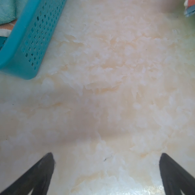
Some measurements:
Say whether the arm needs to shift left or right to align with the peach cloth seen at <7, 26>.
The peach cloth seen at <7, 26> lies to the gripper's left.

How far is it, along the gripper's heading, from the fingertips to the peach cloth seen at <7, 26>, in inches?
Depth-wise, along the approach, the peach cloth seen at <7, 26> lies in front of the fingers by 7 inches.

